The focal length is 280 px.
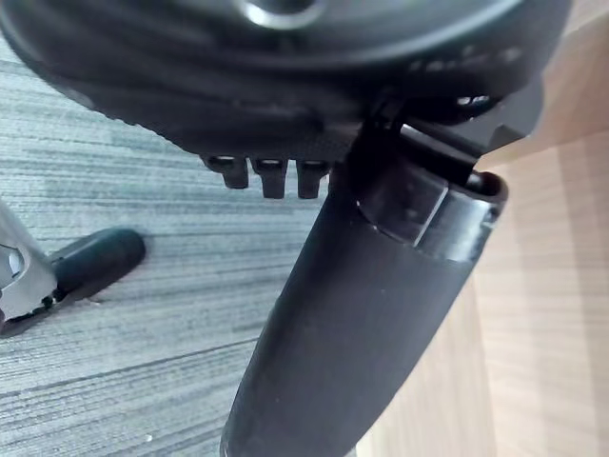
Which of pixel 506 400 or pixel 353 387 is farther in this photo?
pixel 506 400

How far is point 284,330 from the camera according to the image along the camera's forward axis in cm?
6.4

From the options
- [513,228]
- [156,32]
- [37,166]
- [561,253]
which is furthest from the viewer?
[513,228]

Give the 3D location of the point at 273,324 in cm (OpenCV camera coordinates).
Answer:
(-1.0, 2.0, 6.8)

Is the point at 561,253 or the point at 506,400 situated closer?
the point at 561,253

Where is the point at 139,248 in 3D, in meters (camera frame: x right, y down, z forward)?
(-0.254, 0.010, 0.413)

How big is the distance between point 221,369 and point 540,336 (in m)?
0.640

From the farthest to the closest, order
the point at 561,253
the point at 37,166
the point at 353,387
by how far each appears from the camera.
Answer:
the point at 561,253
the point at 37,166
the point at 353,387

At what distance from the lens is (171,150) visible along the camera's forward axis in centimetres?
46.5

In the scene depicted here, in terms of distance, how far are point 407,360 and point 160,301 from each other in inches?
17.78

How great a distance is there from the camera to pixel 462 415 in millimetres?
635

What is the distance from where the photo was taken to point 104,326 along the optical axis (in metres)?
0.394

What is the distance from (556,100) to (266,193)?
436mm

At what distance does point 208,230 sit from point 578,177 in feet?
2.249

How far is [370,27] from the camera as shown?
3.6 centimetres

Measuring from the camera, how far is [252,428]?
7.3 centimetres

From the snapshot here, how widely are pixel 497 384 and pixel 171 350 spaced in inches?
28.11

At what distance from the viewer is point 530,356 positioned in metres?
0.614

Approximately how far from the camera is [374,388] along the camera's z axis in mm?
63

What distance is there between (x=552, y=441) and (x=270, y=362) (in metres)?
0.813

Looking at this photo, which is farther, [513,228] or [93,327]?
[513,228]

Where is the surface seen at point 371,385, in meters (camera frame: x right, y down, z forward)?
(0.012, 0.031, 0.063)

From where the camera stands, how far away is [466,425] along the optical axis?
637 mm
